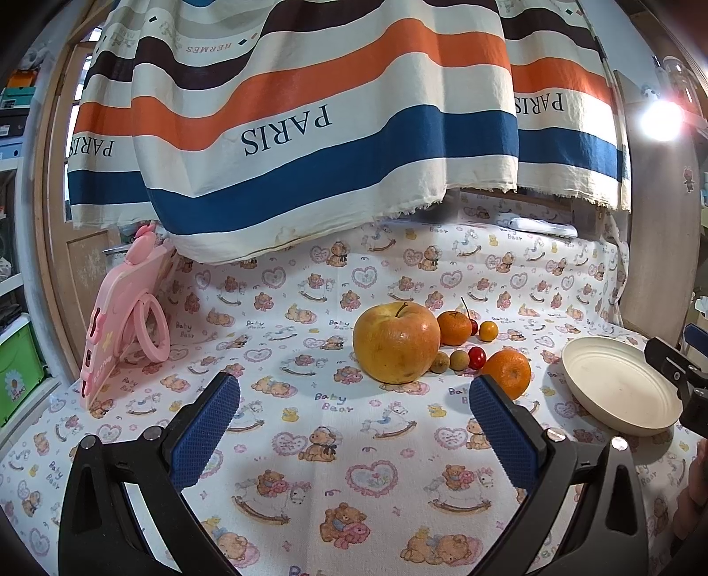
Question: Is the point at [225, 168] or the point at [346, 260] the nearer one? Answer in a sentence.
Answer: Between the point at [225, 168] and the point at [346, 260], the one more in the foreground is the point at [225, 168].

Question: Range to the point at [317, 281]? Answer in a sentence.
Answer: Seen from the camera, the point at [317, 281] lies at a depth of 39.7 centimeters.

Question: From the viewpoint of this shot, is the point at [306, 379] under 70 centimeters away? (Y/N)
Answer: Y.

